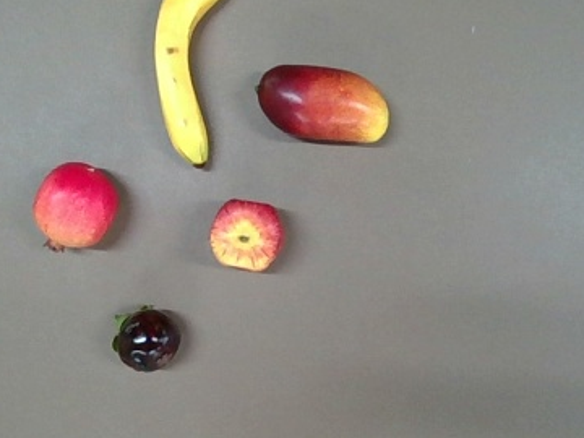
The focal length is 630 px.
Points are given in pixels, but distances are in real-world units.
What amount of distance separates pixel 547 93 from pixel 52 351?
0.552m

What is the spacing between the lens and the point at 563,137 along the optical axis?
619 mm

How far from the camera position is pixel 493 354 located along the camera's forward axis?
0.623 meters

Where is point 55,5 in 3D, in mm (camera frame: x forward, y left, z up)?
(624, 231, 207)

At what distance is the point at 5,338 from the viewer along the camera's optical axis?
2.068 feet

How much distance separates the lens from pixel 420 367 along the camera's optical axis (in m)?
0.624

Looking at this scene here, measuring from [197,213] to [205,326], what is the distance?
0.115 meters

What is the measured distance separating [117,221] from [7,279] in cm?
13.1

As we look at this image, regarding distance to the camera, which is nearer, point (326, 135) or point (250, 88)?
point (326, 135)

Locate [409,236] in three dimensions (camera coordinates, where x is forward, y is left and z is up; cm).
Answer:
(62.3, -11.5, -1.8)

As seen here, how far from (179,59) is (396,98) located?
0.685 feet

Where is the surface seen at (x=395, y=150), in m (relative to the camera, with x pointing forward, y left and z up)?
(0.622, -0.099, 0.066)

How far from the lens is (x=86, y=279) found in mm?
629

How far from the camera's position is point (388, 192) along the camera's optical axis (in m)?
0.623

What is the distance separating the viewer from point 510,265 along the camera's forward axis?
24.47 inches

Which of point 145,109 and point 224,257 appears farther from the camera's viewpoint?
point 145,109

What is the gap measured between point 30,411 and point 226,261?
0.278 meters

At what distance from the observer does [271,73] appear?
0.582m

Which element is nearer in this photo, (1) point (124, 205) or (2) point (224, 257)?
(2) point (224, 257)

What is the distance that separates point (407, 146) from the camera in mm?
622

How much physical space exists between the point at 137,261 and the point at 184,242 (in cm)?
5.2
